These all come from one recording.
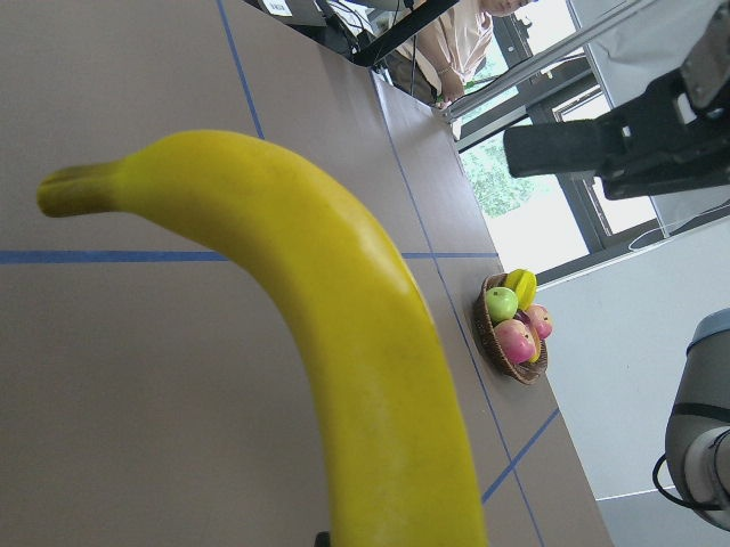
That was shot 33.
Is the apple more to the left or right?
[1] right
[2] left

1

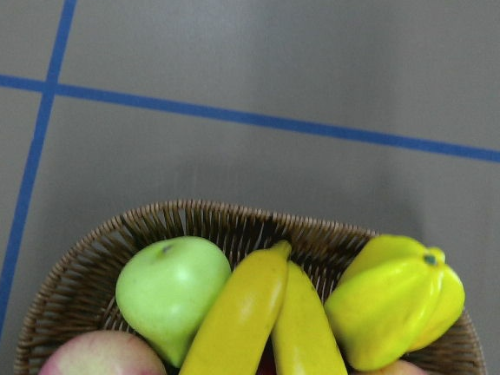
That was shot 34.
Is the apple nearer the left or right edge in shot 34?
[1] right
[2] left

2

